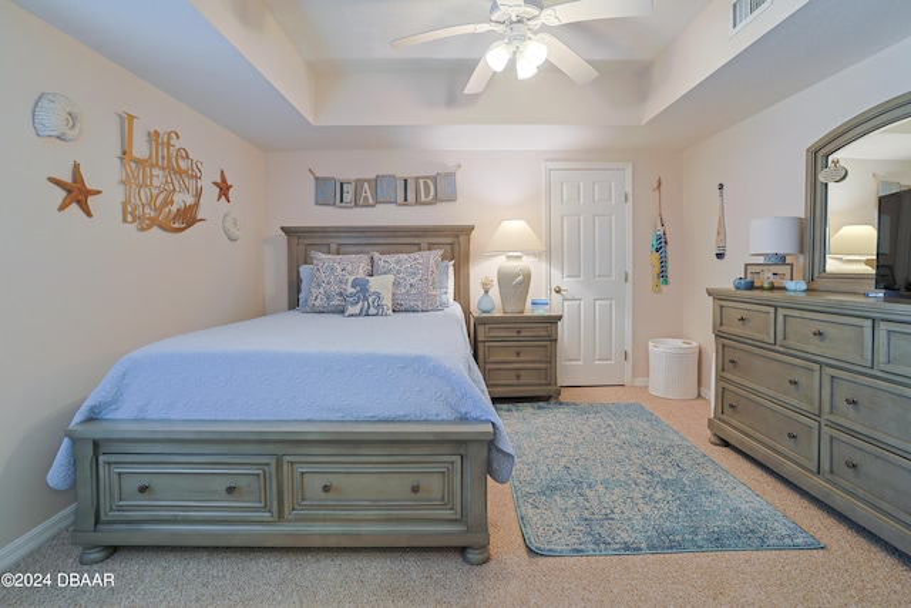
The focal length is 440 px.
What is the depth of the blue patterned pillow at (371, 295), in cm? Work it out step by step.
Edges: (345, 295), (393, 295)
Actual span ~ 33.5 cm
Apparent span = 393 - 345 = 48 px
Distance = focal length * actual span / apparent span = 440 * 33.5 / 48 = 307.1 cm
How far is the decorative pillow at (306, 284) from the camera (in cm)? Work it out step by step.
Edges: (306, 264), (304, 311)
Actual span ~ 37.7 cm
Apparent span = sqrt((306 - 304)**2 + (311 - 264)**2) = 47 px
Distance = focal length * actual span / apparent span = 440 * 37.7 / 47 = 352.9 cm
